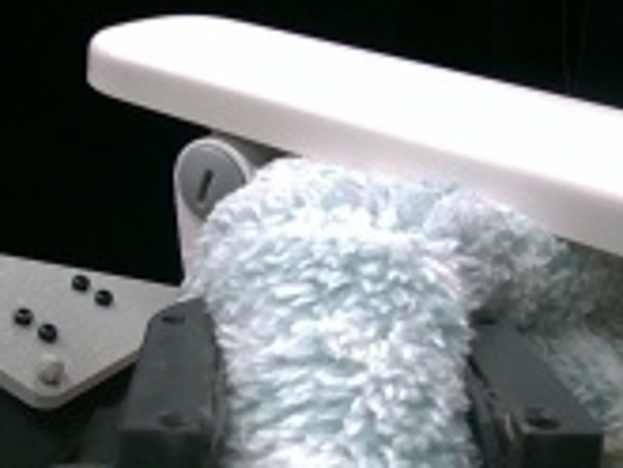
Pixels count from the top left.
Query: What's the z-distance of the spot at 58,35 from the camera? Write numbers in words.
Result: one hundred nineteen centimetres
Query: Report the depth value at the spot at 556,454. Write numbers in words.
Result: seven centimetres
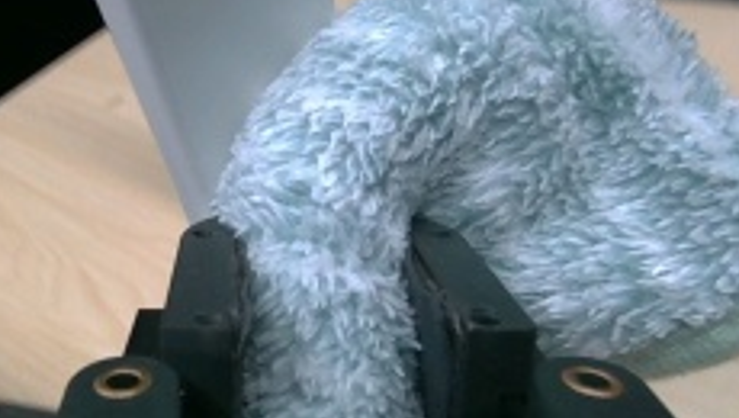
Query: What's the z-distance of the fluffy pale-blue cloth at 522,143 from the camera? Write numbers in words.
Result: eleven centimetres
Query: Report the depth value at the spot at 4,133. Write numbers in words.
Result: forty-eight centimetres
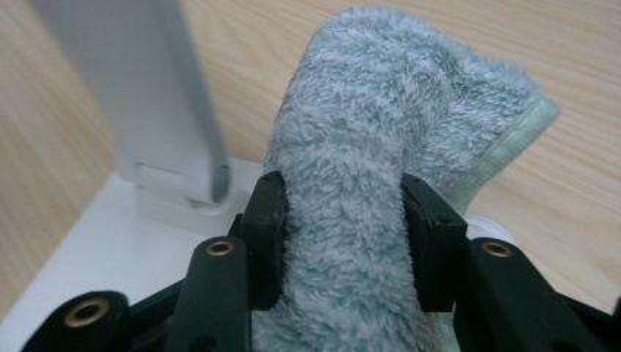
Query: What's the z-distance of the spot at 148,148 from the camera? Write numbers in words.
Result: eleven centimetres
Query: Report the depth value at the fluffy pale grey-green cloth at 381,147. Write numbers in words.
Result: nine centimetres
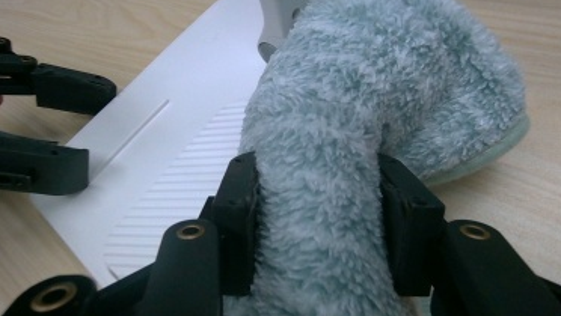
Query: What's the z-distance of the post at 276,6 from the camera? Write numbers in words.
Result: ten centimetres
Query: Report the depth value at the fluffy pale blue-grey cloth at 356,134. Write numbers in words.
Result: eight centimetres
